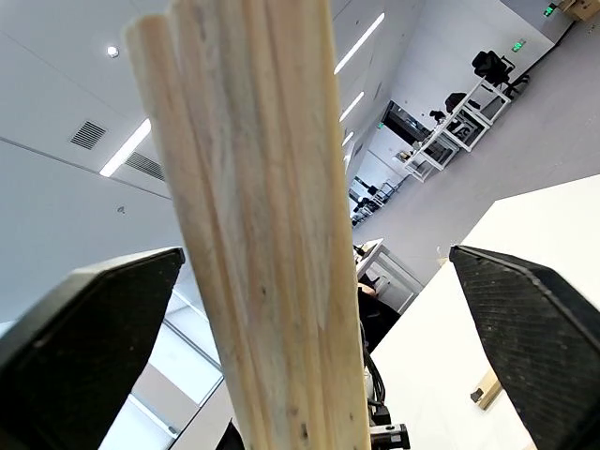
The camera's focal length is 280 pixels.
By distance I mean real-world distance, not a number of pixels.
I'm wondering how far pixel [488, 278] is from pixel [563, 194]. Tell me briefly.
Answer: Straight-line distance, pixel [563, 194] to pixel [488, 278]: 63.5 centimetres.
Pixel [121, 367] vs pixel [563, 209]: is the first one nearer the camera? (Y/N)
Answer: Y
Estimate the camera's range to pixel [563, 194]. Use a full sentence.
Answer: The depth of pixel [563, 194] is 53.6 centimetres.
